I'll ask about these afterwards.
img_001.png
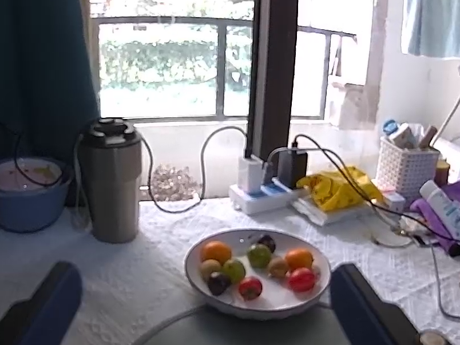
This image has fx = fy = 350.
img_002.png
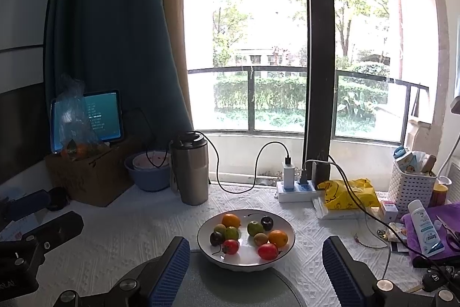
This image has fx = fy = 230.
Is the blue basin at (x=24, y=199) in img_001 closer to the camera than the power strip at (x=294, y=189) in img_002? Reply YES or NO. YES
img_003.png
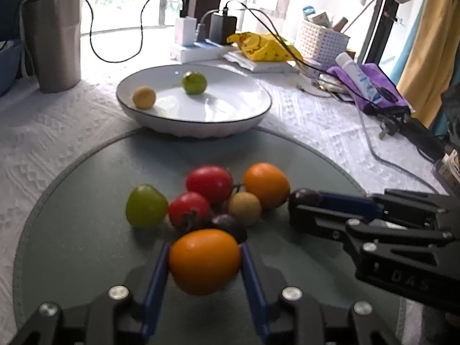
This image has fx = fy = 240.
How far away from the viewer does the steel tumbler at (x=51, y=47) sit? 237 mm
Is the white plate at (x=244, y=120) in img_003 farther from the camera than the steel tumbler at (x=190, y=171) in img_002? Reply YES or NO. NO
